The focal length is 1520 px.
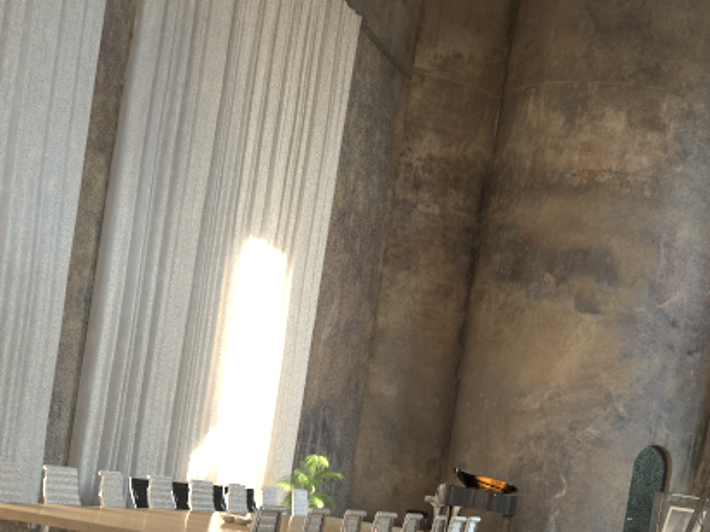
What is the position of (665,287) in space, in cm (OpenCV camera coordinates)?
(573, 41, 2841)

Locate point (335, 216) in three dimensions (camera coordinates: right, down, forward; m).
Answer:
(-0.32, -0.80, 26.83)

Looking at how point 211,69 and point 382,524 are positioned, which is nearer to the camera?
point 382,524

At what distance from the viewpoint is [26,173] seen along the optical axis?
16544 mm

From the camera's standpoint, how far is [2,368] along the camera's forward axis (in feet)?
53.4

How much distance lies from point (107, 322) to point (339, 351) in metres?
9.61

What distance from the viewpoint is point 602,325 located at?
92.6 feet

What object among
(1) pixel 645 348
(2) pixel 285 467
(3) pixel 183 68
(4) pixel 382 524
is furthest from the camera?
(1) pixel 645 348

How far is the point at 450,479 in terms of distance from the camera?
97.4 ft

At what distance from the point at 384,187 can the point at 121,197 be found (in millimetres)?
11202

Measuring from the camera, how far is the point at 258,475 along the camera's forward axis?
78.6ft

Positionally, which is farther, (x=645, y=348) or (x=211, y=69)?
(x=645, y=348)

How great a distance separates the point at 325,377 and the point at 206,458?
562 centimetres

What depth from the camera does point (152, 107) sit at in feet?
63.4

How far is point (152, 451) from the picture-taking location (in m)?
20.1

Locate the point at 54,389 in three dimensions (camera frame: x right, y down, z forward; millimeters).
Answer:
(-3485, 1427, 17777)

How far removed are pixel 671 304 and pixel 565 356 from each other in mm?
2171

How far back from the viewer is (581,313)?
1115 inches

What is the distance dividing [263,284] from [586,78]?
28.9ft

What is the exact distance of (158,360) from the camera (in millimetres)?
20033

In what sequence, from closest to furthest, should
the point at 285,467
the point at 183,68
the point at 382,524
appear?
the point at 382,524
the point at 183,68
the point at 285,467

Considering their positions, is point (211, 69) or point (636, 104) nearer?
point (211, 69)

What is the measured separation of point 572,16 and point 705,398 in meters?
7.48
